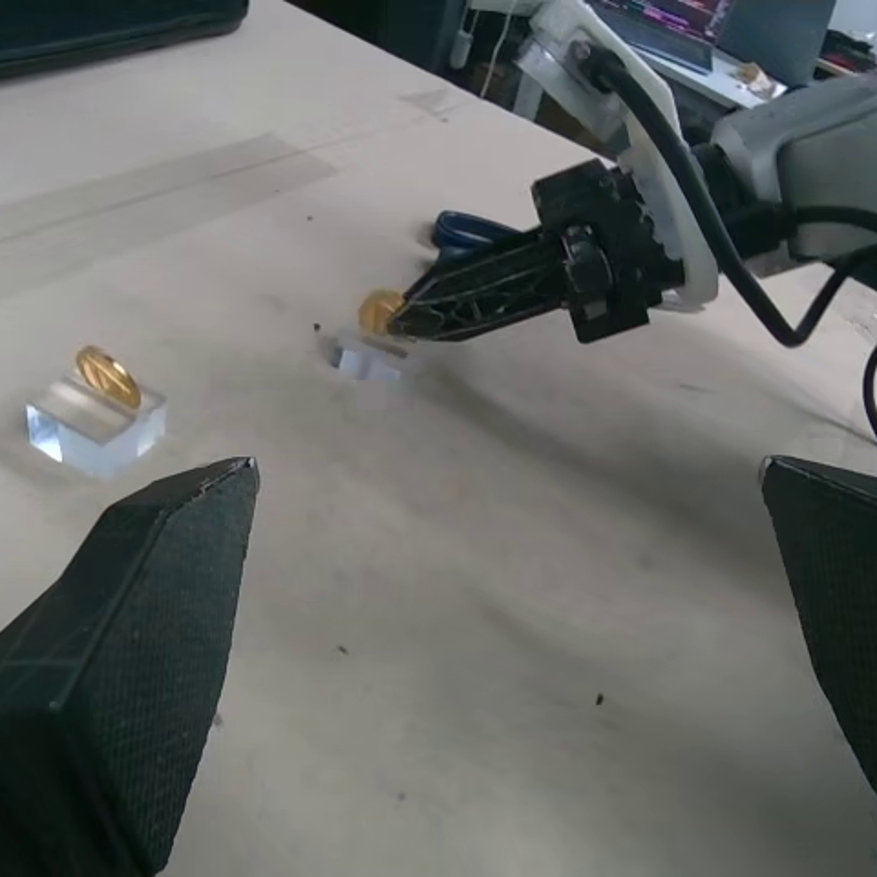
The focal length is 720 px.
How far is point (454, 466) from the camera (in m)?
0.274
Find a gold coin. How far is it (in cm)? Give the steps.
Pixel: (105, 375)
Opposite edges: (78, 356), (141, 398)
Apparent span = √((141 - 78)² + (398 - 356)²) = 76 px
True span ≈ 2.6 cm
Distance = focal length × true span / apparent span = 720 × 2.6 / 76 = 24.6 cm
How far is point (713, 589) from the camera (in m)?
0.267
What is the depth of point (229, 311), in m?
0.306
